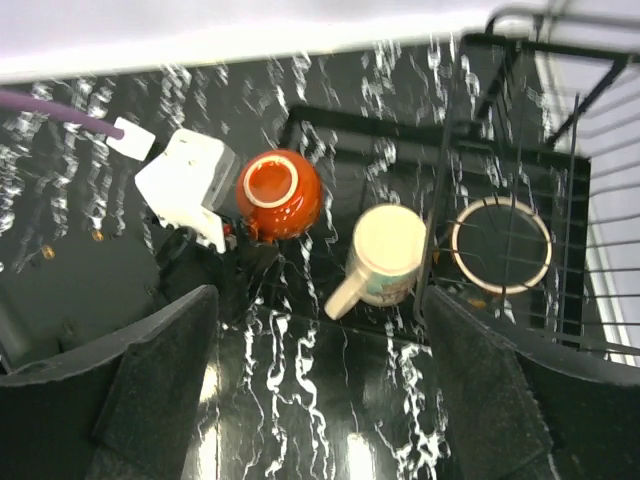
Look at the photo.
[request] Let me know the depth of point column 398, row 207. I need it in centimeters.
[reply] 39.9 cm
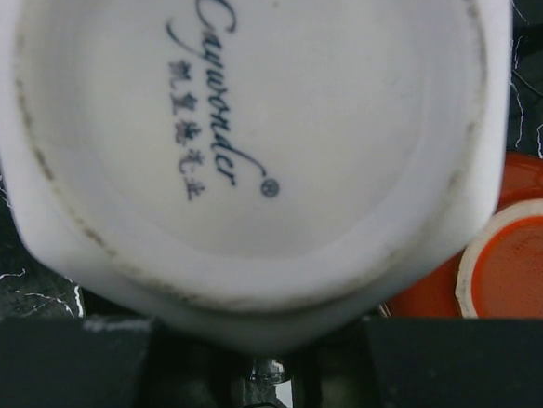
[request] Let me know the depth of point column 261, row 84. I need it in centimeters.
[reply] 6.6 cm
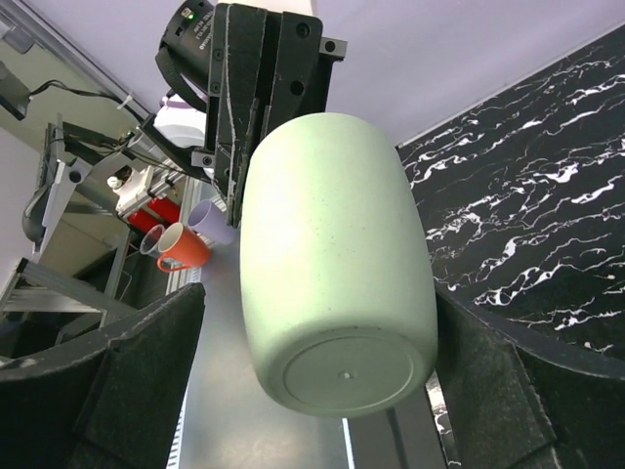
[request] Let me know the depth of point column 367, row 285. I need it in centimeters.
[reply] 10.0 cm
